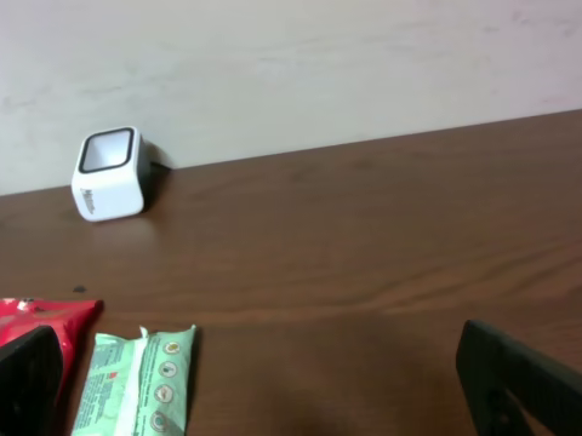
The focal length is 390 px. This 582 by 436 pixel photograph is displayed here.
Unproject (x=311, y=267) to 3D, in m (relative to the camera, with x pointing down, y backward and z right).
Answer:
(0.046, -0.375, 0.018)

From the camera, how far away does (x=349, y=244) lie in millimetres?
399

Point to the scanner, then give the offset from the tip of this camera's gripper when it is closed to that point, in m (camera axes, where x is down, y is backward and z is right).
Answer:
(112, 173), offset (-0.091, -0.385, -0.218)

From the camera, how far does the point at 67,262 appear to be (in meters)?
0.433

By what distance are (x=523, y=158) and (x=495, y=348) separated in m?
0.489

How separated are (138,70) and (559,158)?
551 millimetres

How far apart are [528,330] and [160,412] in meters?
0.255

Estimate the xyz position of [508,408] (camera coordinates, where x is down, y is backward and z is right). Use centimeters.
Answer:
(4.0, -8.7, 4.5)

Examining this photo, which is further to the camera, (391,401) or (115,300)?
(115,300)

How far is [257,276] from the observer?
0.374 metres

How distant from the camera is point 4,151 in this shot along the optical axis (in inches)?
23.16

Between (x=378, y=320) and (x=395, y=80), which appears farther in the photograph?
(x=395, y=80)

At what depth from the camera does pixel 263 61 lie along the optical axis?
54.3 cm

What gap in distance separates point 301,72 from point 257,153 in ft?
0.451

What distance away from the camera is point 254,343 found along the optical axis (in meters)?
0.305

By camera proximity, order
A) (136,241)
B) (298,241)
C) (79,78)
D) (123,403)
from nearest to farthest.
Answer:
(123,403), (298,241), (136,241), (79,78)

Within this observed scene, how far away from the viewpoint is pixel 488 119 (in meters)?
0.609

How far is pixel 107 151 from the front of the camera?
51.0 centimetres
